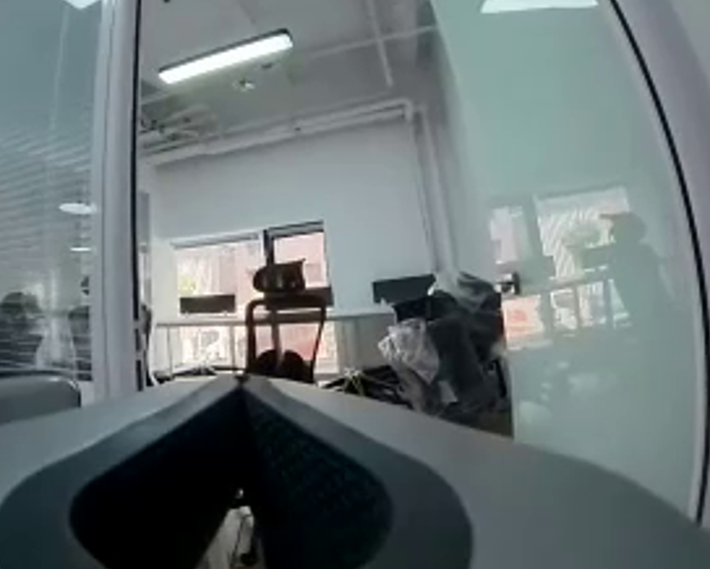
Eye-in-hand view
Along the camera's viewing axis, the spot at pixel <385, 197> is 473 centimeters out.
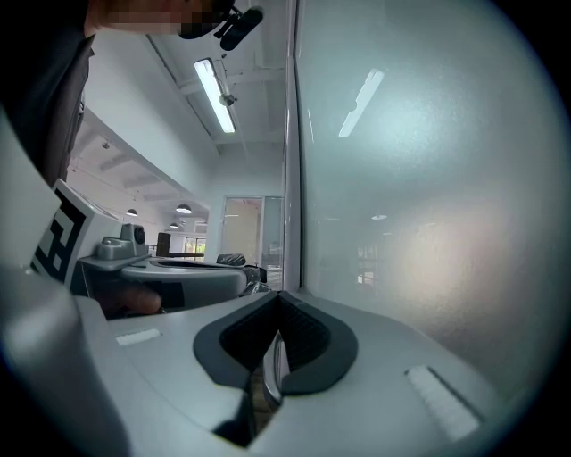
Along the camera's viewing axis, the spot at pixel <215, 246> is 312 centimeters out.
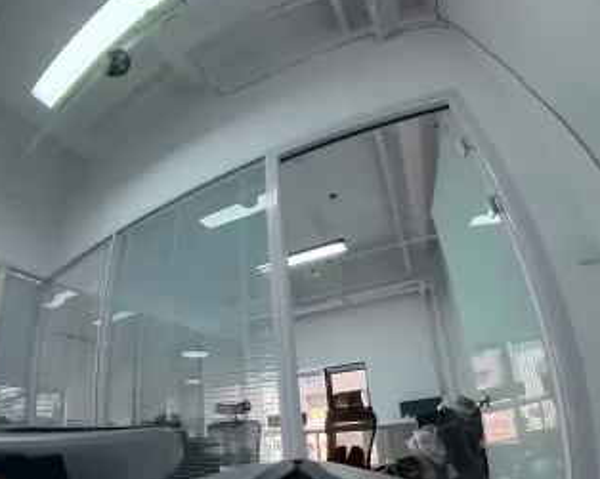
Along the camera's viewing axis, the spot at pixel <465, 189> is 141 centimeters out.
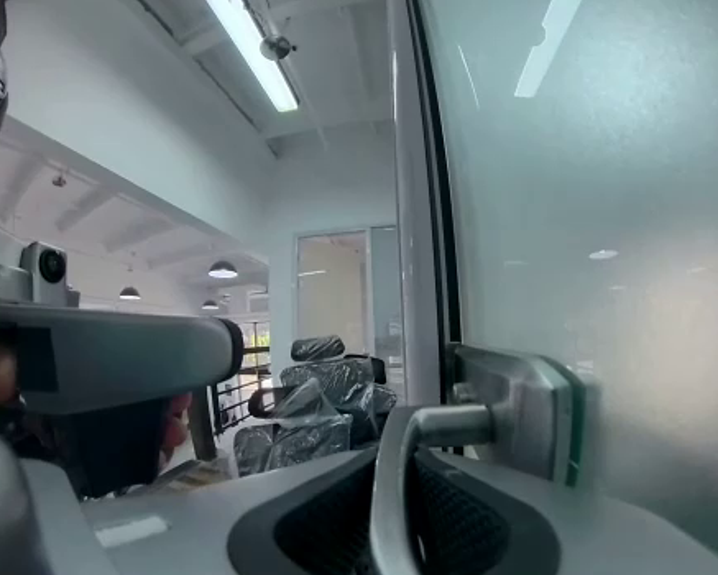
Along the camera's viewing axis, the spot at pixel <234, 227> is 310 centimeters out.
